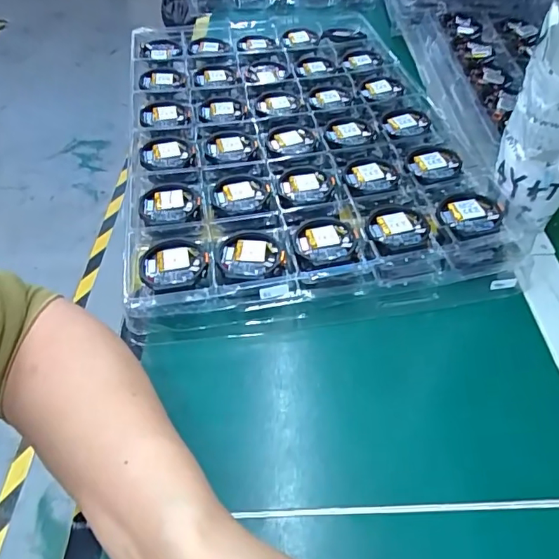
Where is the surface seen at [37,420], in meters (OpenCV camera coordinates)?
(-0.130, 0.075, 0.270)

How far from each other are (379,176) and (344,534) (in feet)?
0.912

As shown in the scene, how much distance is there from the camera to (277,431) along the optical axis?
0.998 ft

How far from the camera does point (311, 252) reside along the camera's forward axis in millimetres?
361

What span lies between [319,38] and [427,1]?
155 mm

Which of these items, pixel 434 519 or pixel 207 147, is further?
pixel 207 147

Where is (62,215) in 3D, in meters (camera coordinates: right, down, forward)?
(-0.741, -0.223, 1.672)

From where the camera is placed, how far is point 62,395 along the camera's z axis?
0.261 meters

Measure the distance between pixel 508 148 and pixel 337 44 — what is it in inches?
12.41

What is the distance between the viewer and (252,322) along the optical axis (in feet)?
1.120

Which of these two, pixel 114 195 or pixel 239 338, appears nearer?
pixel 239 338

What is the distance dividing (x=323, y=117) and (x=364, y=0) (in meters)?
0.428

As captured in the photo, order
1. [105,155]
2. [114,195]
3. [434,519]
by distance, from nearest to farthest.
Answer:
[434,519] < [114,195] < [105,155]

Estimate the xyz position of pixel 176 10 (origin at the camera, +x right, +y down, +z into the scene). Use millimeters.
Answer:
(-254, -664, 1163)

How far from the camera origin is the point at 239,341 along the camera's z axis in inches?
13.65

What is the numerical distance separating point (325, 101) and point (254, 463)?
1.236ft

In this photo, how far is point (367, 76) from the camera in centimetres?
54.2

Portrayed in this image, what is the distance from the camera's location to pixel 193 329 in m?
0.340

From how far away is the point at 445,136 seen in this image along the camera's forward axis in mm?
447

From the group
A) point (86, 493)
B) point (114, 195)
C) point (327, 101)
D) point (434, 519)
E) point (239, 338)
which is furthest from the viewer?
point (114, 195)

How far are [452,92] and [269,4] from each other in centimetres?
42.2

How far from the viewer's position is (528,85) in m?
0.339

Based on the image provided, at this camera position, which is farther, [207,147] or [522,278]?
[207,147]
